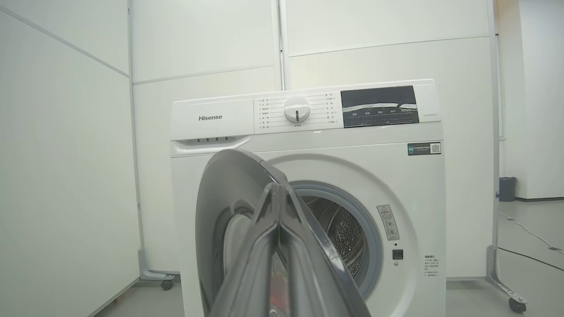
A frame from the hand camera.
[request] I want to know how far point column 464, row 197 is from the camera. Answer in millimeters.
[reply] 961 millimeters.
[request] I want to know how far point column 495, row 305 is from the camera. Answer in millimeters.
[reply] 883 millimeters.
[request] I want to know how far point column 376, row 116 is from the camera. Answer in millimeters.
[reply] 434 millimeters.
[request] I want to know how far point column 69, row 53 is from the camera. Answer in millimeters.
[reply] 806 millimeters.
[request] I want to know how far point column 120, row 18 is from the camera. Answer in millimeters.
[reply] 1056 millimeters.
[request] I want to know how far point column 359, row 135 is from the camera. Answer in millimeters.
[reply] 439 millimeters.
